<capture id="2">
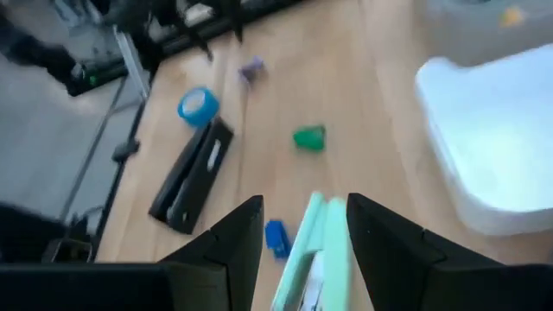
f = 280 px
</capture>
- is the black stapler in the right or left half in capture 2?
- left
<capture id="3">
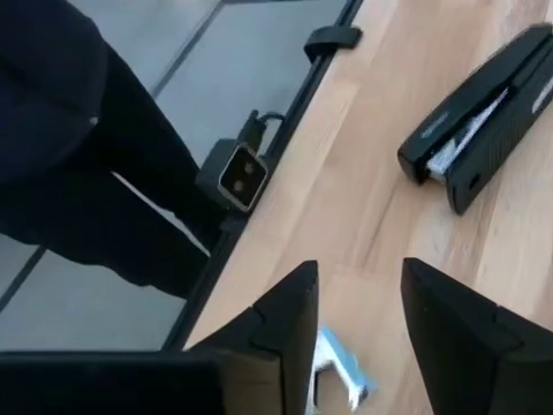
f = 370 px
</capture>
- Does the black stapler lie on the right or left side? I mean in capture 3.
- right
